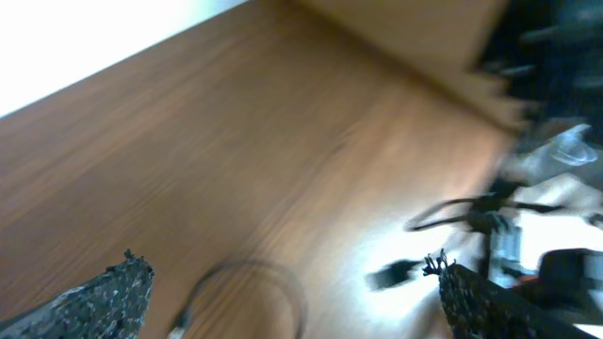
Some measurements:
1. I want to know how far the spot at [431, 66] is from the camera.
It's about 83.0 cm away.
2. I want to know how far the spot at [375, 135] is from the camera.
It's about 64.1 cm away.
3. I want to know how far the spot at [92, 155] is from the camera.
It's about 43.7 cm away.
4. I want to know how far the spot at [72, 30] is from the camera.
It's about 44.6 cm away.
